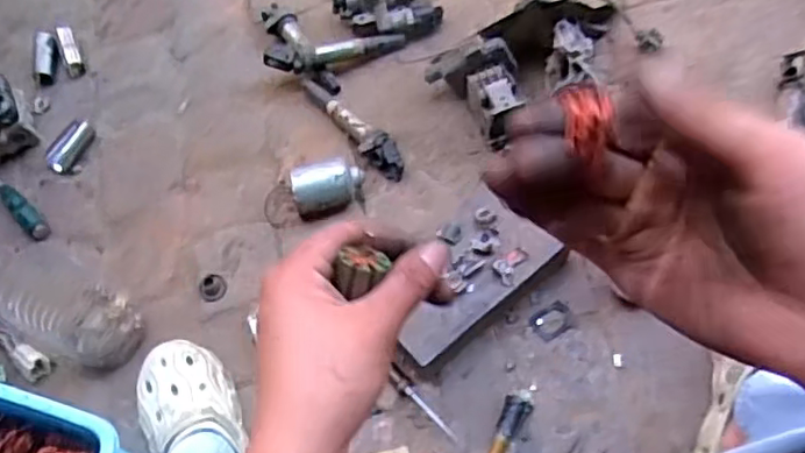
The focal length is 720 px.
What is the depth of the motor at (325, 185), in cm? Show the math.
Opposite edges: (290, 194), (363, 177)
Actual size ≈ 9.3 cm
Apparent size = √((363 − 290)² + (194 − 177)²) = 75 px
Distance = focal length × actual size / apparent size = 720 × 9.3 / 75 = 89.3 cm
